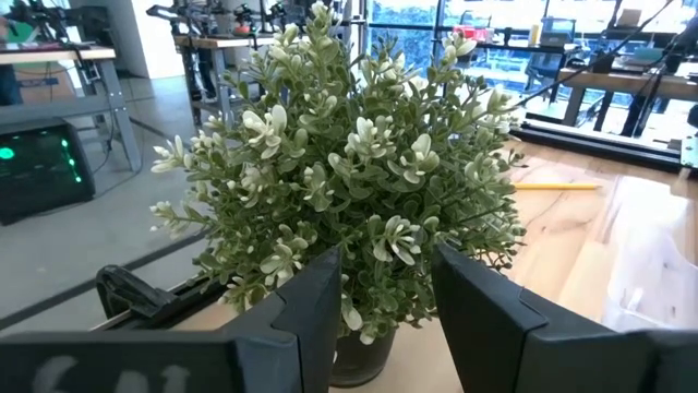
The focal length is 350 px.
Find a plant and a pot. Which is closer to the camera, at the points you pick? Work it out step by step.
Plant: at (362, 167), depth: about 14.3 cm
Pot: at (360, 364), depth: about 23.3 cm
Compare the depths: 14.3 < 23.3
Closer to the camera: plant
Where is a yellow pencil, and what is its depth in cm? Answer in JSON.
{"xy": [546, 187], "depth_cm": 52.6}
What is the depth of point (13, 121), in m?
1.90
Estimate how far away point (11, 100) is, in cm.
199.1
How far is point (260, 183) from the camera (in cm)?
15.5
